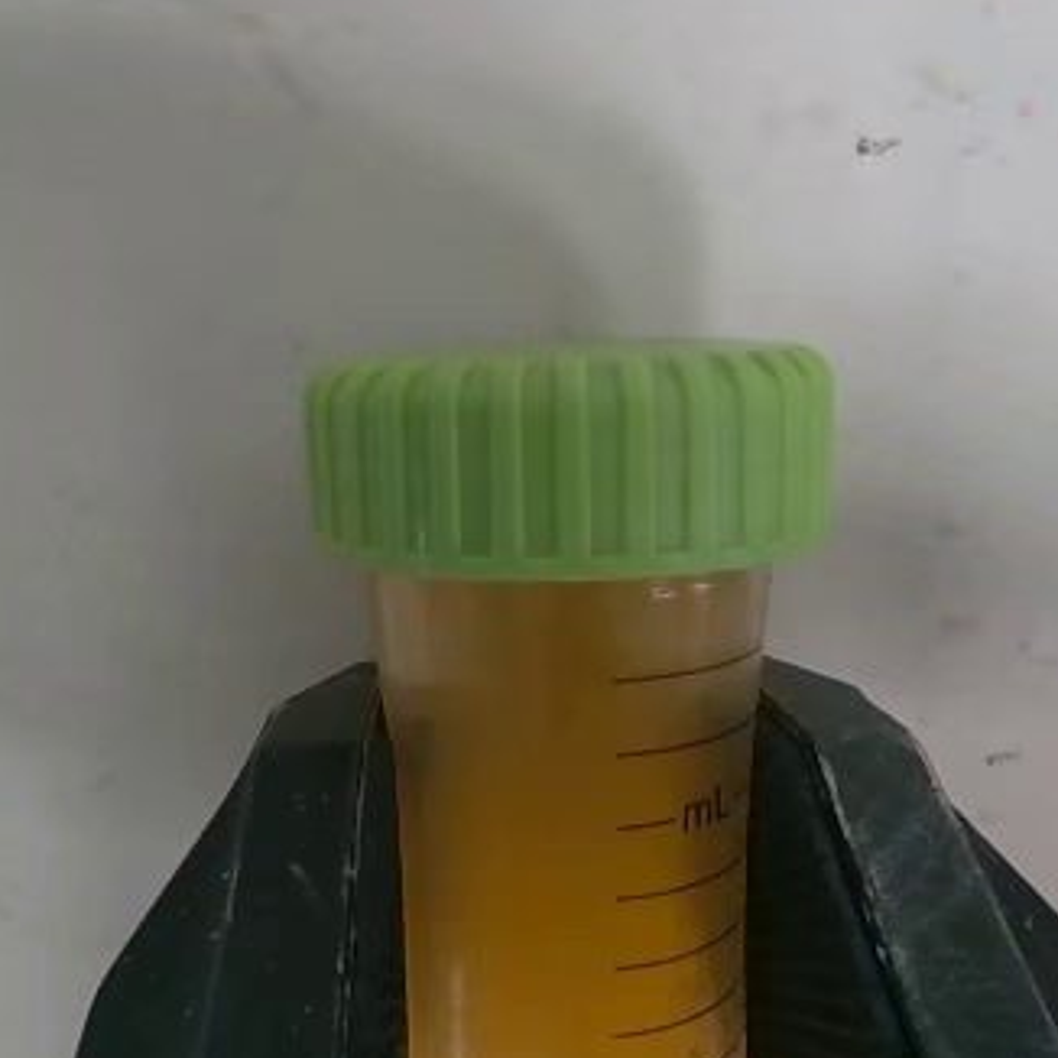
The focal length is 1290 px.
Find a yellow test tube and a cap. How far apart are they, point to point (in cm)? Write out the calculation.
Yellow test tube: at (569, 517), depth ≈ 7.5 cm
Cap: at (559, 455), depth ≈ 7.5 cm
Offset in the image plane ≈ 0.4 cm
Depth offset = 7.5 - 7.5 = 0.0 cm
Distance = √(offset in the image plane² + depth offset²) = √(0.4² + 0.0²) = 0.4 cm
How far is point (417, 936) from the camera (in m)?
0.087
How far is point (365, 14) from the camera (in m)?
0.091
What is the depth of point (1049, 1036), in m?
0.061
